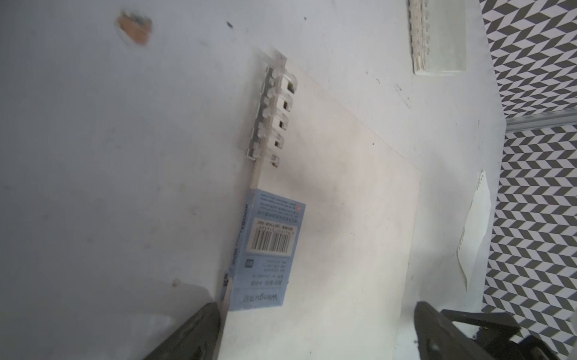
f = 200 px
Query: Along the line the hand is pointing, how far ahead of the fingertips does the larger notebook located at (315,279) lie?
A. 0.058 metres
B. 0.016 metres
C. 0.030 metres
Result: C
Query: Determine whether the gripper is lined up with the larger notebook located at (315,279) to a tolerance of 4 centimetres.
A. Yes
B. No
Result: A
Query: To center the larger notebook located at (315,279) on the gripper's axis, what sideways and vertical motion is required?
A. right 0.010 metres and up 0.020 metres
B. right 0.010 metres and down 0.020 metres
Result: B
